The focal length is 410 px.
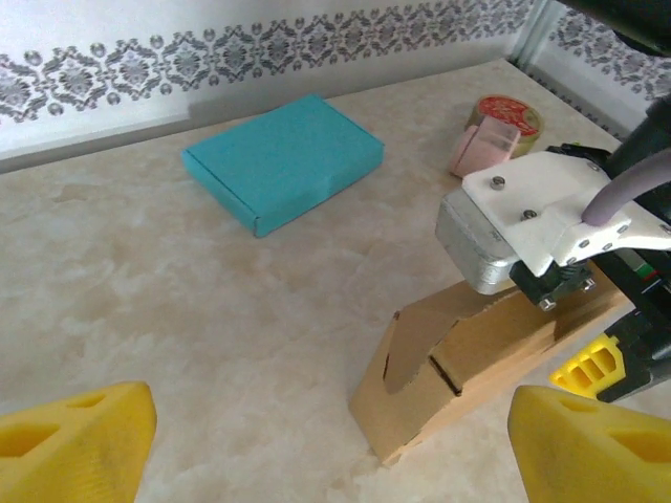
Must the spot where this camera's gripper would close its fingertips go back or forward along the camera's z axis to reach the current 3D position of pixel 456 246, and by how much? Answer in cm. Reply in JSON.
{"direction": "forward", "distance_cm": 7.5}

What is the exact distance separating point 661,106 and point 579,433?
16.2cm

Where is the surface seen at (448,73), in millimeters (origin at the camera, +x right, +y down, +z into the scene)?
(203, -307, 695)

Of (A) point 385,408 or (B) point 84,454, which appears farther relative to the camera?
(A) point 385,408

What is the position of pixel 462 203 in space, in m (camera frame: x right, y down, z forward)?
(0.053, -0.020, 0.163)

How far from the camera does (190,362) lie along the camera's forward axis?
1.117 ft

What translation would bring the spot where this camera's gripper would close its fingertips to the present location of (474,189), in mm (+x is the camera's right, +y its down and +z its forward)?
(57, -60, 69)

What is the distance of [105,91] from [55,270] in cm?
21.4

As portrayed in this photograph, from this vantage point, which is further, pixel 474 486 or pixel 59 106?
pixel 59 106

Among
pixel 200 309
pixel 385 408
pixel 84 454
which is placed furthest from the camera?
pixel 200 309

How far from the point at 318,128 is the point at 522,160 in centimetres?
36.0

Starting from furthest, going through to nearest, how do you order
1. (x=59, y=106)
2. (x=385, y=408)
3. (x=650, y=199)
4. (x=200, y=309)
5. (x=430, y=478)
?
(x=59, y=106), (x=200, y=309), (x=430, y=478), (x=385, y=408), (x=650, y=199)

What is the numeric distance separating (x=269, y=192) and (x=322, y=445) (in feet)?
0.806

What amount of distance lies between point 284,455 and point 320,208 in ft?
0.847

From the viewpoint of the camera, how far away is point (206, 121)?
549 mm

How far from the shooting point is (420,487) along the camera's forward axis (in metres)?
0.306

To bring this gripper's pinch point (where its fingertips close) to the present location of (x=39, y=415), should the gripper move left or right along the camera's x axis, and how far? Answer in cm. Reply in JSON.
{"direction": "left", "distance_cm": 5.3}

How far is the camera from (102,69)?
0.439 metres

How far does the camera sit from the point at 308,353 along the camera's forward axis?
0.359 meters

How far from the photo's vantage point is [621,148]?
17.9 cm

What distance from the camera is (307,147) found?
478 millimetres

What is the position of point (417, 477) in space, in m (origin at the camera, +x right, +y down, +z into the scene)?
(0.068, 0.168, 0.310)

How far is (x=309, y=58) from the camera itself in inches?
22.24

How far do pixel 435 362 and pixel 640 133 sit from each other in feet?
0.439

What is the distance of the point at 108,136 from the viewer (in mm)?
490

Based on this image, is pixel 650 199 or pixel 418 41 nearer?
pixel 650 199

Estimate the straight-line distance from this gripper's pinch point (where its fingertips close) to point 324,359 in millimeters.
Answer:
270
